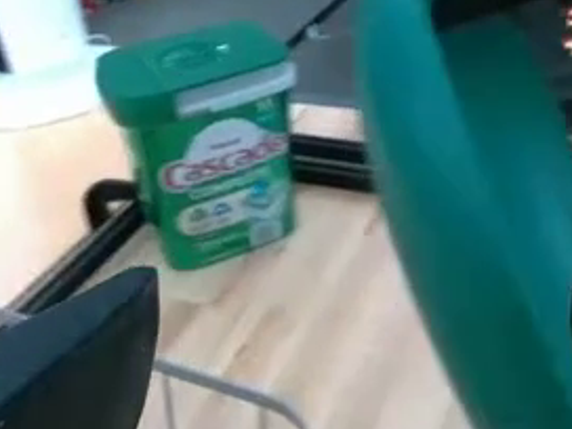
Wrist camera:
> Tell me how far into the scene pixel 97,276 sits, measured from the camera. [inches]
Approx. 26.5 inches.
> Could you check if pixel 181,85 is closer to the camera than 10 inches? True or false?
False.
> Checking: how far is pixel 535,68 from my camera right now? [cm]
Approx. 33.7 centimeters.
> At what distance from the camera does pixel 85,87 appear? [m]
Approx. 1.055 meters.
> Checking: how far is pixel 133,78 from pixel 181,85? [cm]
Approx. 4.8 centimeters.
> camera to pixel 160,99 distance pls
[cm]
Approx. 55.5 centimeters.
